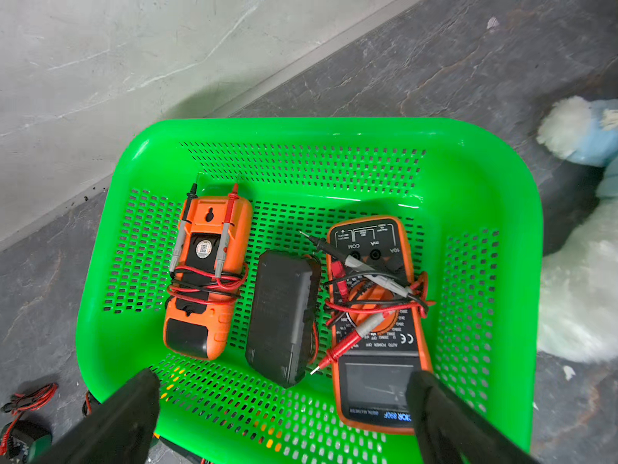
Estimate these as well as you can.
**Robot, is the black meter at (x=284, y=316) under 0.39 meters from your finger tips? Reply YES or NO.**
YES

**Robot, is the orange meter at (x=207, y=272) under 0.09 meters from your finger tips? Reply YES or NO.**
NO

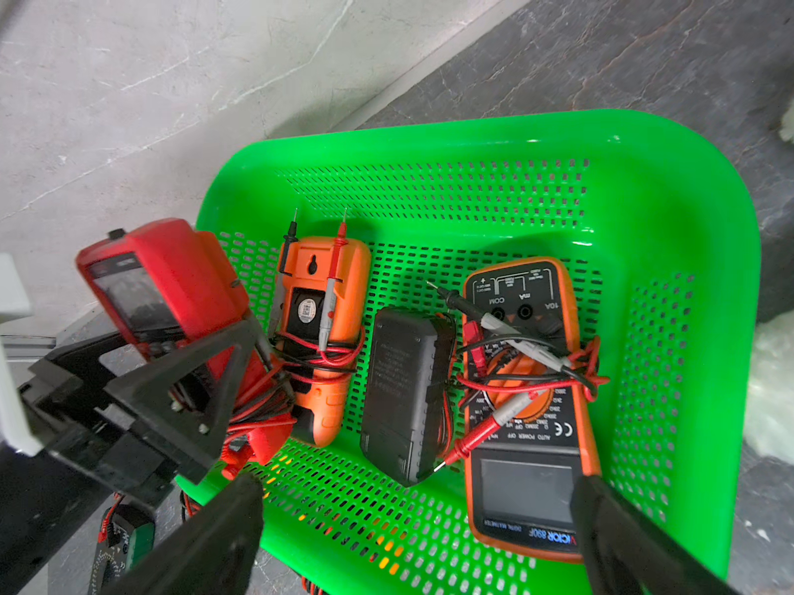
**Robot, is the bright green basket at (x=480, y=139) under 0.07 meters from your finger tips? Reply YES or NO.**
NO

**Robot, is the orange multimeter at (x=326, y=330) under 0.3 meters from your finger tips? Reply YES or NO.**
YES

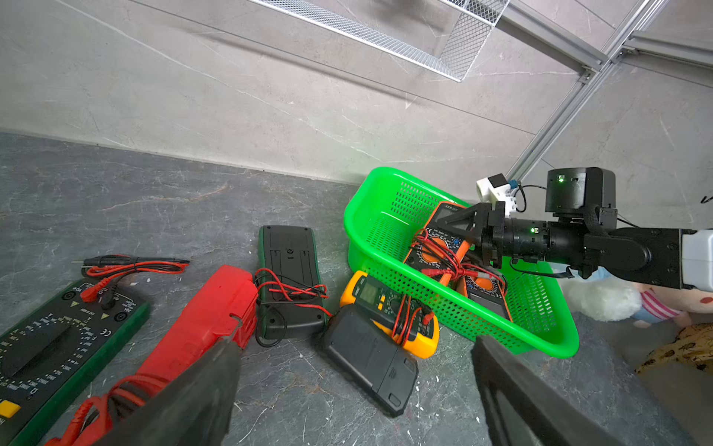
**Robot, is the orange multimeter at (x=438, y=246) under 0.2 meters from your finger tips? Reply YES or NO.**
NO

